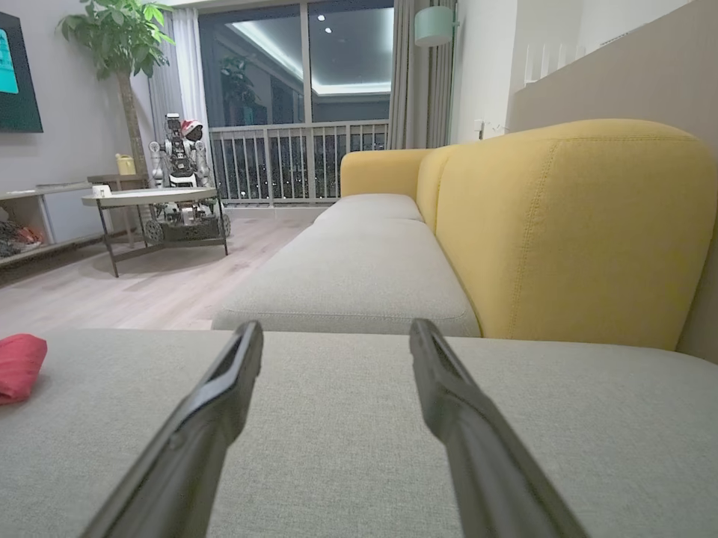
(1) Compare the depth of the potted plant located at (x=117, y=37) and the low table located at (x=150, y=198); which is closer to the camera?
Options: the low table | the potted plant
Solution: the low table
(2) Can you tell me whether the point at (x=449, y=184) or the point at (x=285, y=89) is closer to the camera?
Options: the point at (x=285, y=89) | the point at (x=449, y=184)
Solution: the point at (x=449, y=184)
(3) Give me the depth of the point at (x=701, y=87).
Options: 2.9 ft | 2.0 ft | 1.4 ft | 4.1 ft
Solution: 2.0 ft
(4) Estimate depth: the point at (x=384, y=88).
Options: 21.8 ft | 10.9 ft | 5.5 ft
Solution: 10.9 ft
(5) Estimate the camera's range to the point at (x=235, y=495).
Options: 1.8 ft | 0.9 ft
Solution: 0.9 ft
